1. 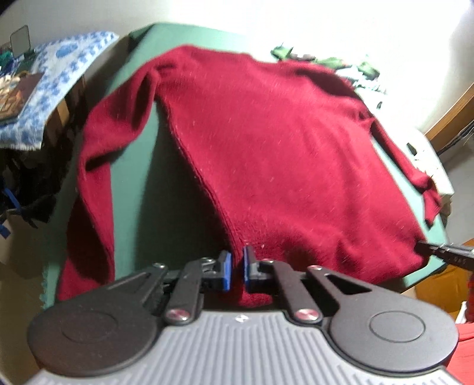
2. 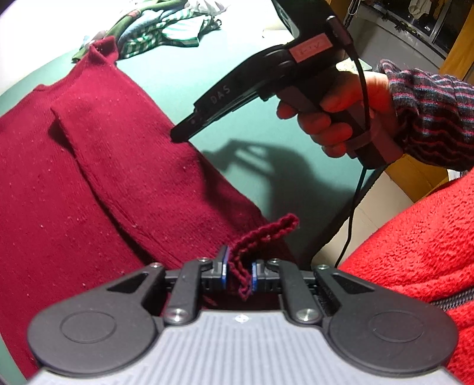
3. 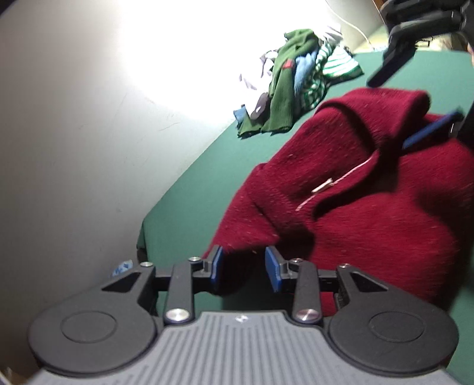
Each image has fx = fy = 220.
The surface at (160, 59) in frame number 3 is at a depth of 51.3cm.
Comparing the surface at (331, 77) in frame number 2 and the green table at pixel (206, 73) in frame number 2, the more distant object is the green table at pixel (206, 73) in frame number 2.
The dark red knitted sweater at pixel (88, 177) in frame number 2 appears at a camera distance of 19.0cm.
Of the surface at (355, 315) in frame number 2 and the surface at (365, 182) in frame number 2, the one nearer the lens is the surface at (355, 315) in frame number 2.
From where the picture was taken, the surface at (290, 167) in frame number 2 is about 25.6cm away.
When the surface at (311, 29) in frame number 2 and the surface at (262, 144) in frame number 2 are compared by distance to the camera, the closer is the surface at (311, 29) in frame number 2.
